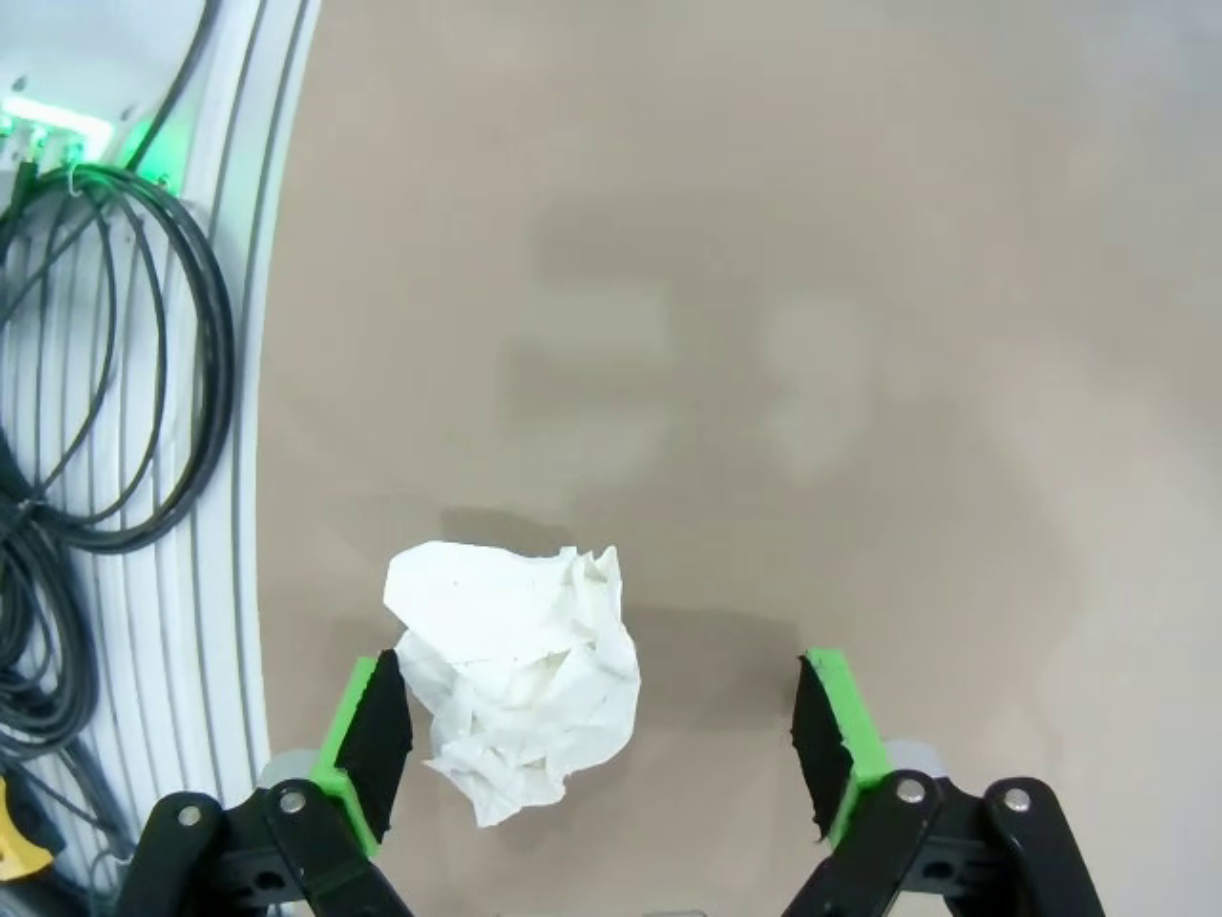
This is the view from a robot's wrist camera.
Question: Measure the width of the crumpled paper from the image. In cm, please.
Answer: 4.4

